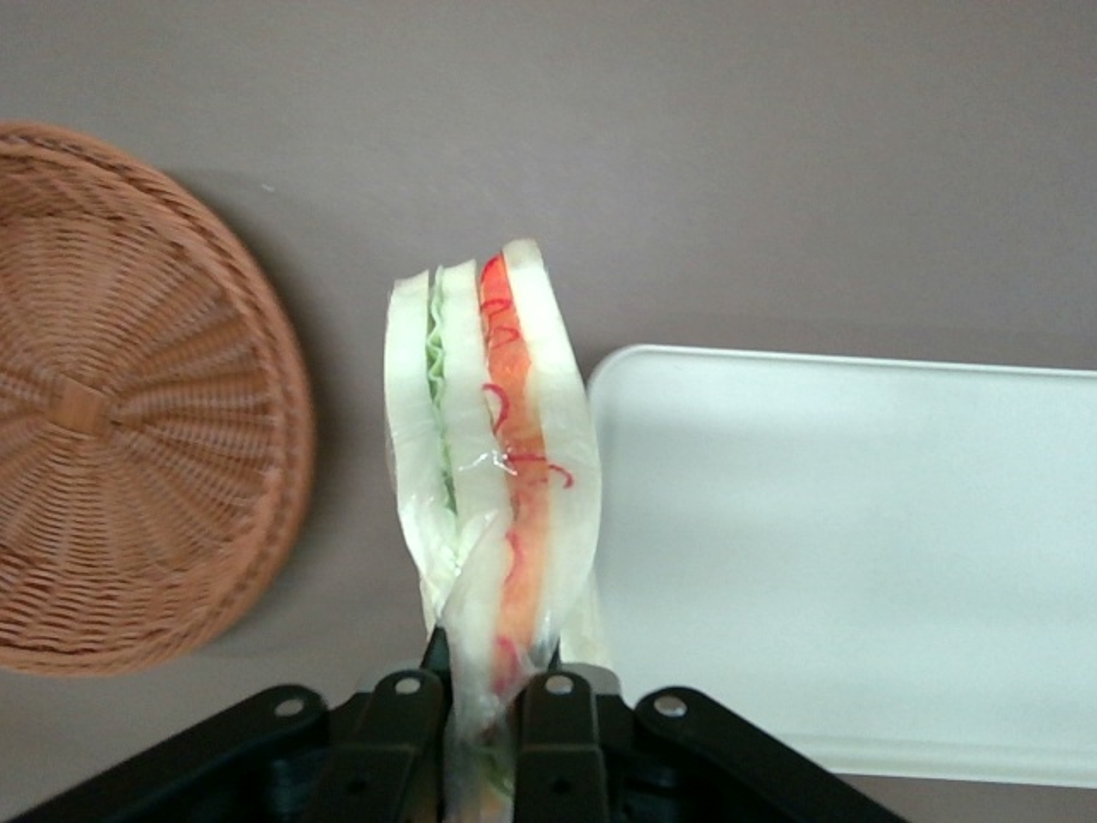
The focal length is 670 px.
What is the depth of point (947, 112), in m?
0.36
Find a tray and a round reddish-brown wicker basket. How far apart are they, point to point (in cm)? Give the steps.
Tray: at (847, 547), depth ≈ 40.2 cm
Round reddish-brown wicker basket: at (158, 410), depth ≈ 38.0 cm
Difference across the image ≈ 41.4 cm
Depth difference = 40.2 - 38.0 = 2.2 cm
Distance = √(difference across the image² + depth difference²) = √(41.4² + 2.2²) = 41.5 cm
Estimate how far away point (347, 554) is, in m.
0.41
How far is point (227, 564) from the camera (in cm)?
38.8
